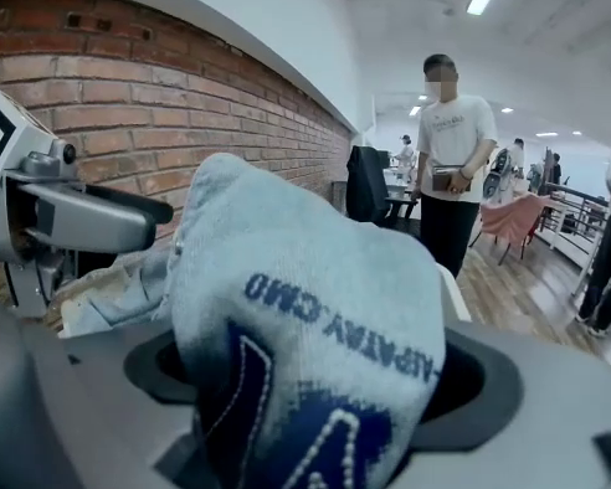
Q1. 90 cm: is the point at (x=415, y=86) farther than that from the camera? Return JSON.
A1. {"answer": true}

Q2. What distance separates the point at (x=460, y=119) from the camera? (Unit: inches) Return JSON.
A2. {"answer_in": 25.6}

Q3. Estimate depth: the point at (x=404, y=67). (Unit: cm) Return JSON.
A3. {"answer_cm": 179.9}

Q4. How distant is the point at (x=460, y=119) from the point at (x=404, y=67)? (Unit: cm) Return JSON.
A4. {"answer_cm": 231.5}

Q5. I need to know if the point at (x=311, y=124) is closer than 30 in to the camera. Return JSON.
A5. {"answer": false}

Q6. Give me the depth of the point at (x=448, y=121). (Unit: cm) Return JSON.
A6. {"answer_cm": 69.9}

